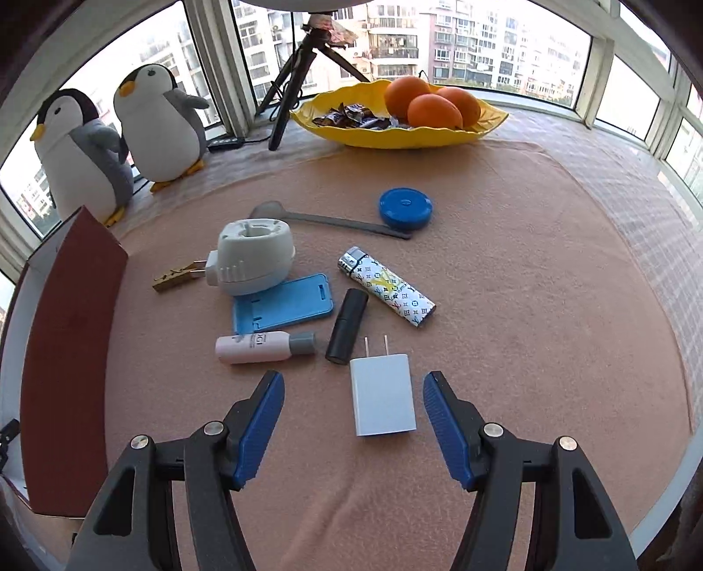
Prompt: I'm trying to figure out if the surface at <335, 513> or the surface at <533, 473> is closer to the camera. Which? Use a full sentence.
Response: Of the surface at <335, 513> and the surface at <533, 473>, the shallower in depth is the surface at <533, 473>.

Prompt: At what distance from the camera does the surface at <487, 413> appear? Use a full sentence.
Response: The surface at <487, 413> sits 154 mm from the camera.

Prompt: Say how much deeper the surface at <518, 139> sits than the surface at <477, 229>. Use a full sentence.
Response: From the camera, the surface at <518, 139> is more distant than the surface at <477, 229> by 97 mm.

Prompt: camera to the surface at <254, 402> distance pls
Use a full sentence.
Response: The picture puts the surface at <254, 402> at a depth of 86 mm.

Prompt: So how far away from us is the surface at <549, 300> in this picture? Use a full sentence.
Response: The depth of the surface at <549, 300> is 188 mm.

